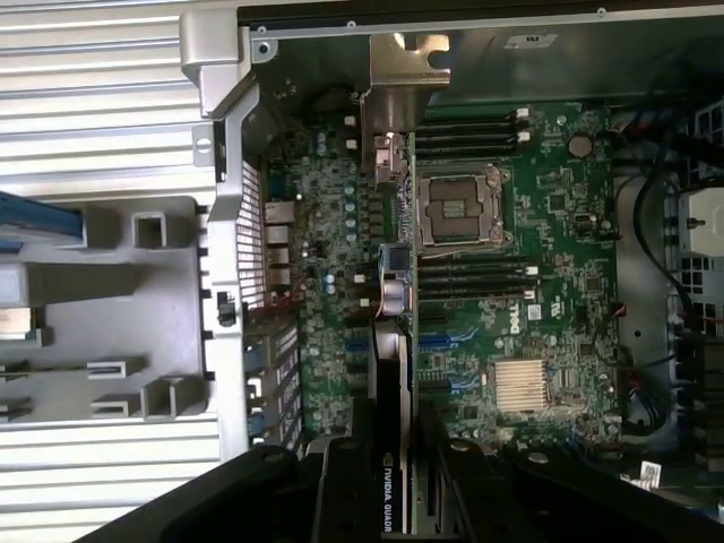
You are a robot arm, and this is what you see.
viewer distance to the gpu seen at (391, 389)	0.153 metres
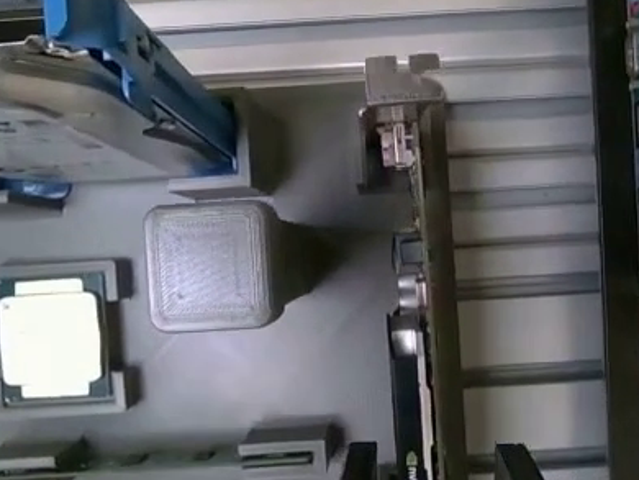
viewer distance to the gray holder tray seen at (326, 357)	0.283 metres
